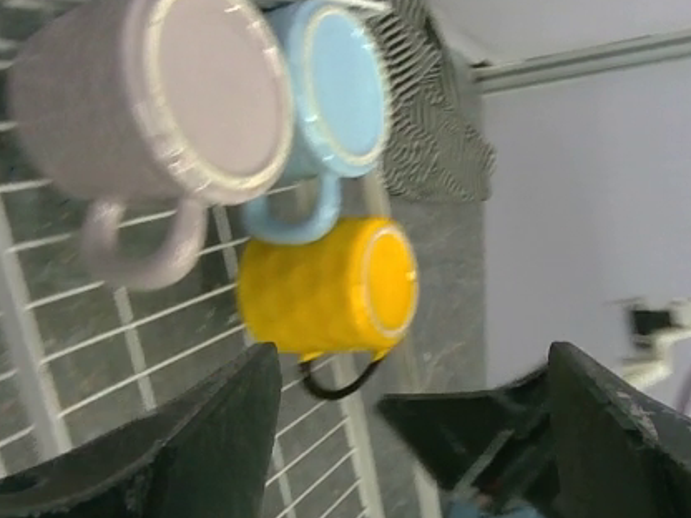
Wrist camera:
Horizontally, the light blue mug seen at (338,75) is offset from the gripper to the left.
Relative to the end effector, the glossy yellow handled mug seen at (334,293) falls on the left.
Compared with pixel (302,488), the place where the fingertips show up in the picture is higher.
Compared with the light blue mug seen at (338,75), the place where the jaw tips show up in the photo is lower.
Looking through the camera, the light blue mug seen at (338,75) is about 366 millimeters away.
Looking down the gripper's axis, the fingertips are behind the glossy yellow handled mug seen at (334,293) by 146 millimeters.
